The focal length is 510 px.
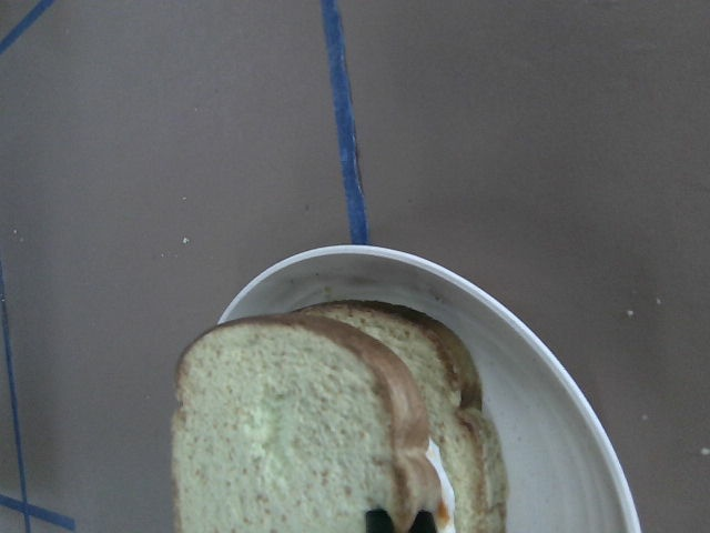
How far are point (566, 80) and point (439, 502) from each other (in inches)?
5.63

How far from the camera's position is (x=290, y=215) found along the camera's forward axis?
25.3 cm

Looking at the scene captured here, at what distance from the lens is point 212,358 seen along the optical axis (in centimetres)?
16.1

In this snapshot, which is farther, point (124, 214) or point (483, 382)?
point (124, 214)

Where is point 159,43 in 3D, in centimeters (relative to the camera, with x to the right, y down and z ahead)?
(-11.8, -13.2, 30.7)

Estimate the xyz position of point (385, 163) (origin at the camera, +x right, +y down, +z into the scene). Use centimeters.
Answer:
(1.2, -4.3, 22.0)

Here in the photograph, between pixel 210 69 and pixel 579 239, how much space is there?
0.213m

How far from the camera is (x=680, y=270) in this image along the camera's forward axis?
0.159 metres

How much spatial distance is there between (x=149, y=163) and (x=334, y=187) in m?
0.148

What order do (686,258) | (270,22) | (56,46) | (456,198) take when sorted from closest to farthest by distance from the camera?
(686,258)
(456,198)
(270,22)
(56,46)

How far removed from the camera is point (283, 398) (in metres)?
0.148

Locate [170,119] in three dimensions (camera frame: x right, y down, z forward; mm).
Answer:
(-110, -86, 304)

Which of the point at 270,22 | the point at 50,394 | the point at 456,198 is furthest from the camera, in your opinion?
the point at 50,394

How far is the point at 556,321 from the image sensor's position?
182 millimetres

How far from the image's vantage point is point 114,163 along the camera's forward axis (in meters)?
0.342

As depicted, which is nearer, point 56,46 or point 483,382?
point 483,382

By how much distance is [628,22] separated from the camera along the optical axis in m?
0.164

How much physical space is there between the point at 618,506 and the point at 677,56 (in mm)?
142

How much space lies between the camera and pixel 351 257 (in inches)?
8.27

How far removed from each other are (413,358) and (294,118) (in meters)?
0.132

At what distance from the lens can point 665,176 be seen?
0.527ft

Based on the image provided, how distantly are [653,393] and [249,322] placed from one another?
13.1cm

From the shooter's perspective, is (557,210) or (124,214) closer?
(557,210)
